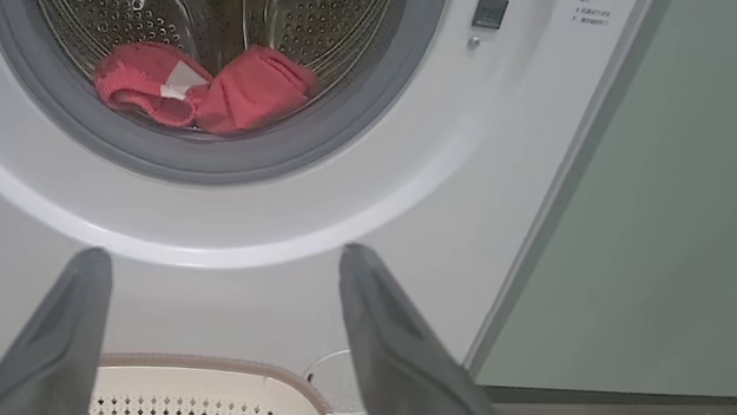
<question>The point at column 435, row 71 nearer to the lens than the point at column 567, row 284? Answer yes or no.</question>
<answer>Yes</answer>
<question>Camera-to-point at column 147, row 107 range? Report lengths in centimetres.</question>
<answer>~53 cm</answer>
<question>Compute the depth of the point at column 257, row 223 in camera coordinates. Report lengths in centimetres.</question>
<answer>~54 cm</answer>
